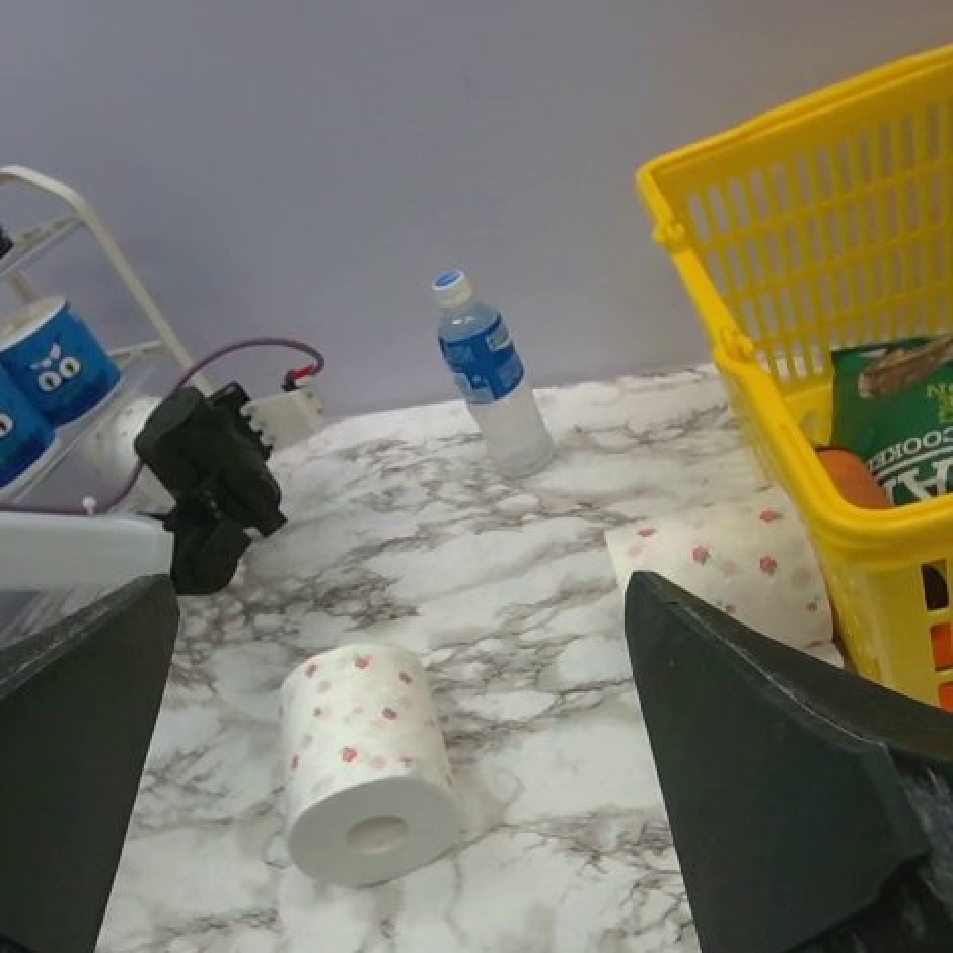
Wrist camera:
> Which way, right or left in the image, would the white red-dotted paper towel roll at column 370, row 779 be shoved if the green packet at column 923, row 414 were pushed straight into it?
left
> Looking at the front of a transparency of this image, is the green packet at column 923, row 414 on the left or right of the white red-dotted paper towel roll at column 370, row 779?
right
